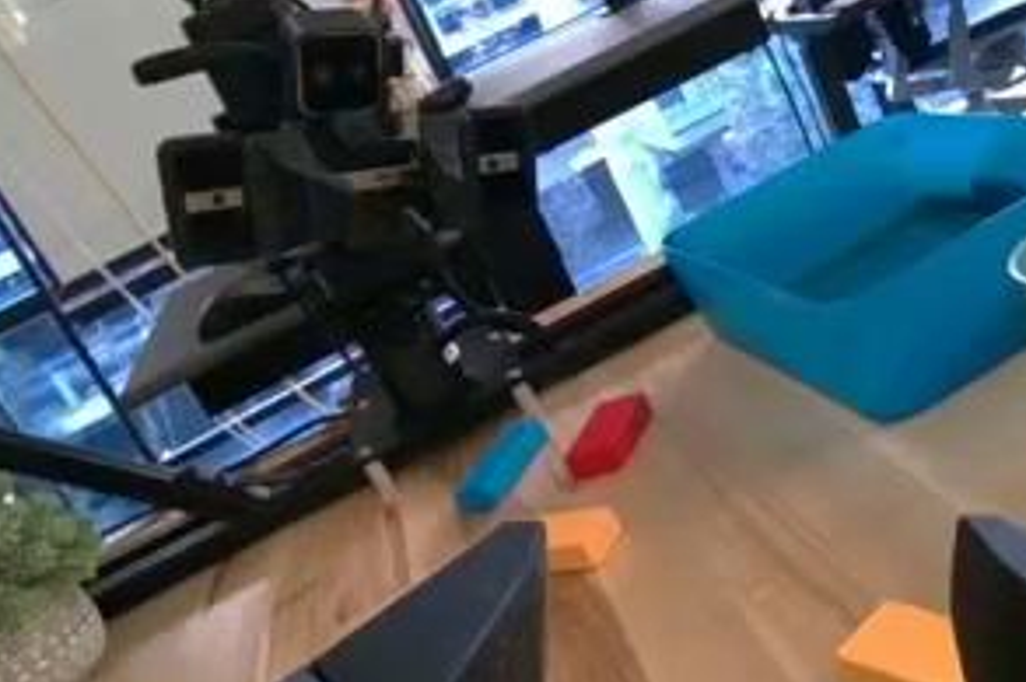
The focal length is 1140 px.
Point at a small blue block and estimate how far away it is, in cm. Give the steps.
Pixel: (488, 484)
Edges: (464, 512), (538, 428)
Size in the image = √((538 - 464)² + (512 - 428)²) = 112 px
True size ≈ 6.8 cm
Distance = focal length × true size / size in the image = 1140 × 6.8 / 112 = 69.2 cm
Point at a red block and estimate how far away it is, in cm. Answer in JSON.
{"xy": [614, 431], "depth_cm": 62.3}
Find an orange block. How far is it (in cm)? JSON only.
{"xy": [894, 659], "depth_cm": 35.7}
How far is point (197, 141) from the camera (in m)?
0.538
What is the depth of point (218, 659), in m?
0.608
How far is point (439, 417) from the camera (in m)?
0.752
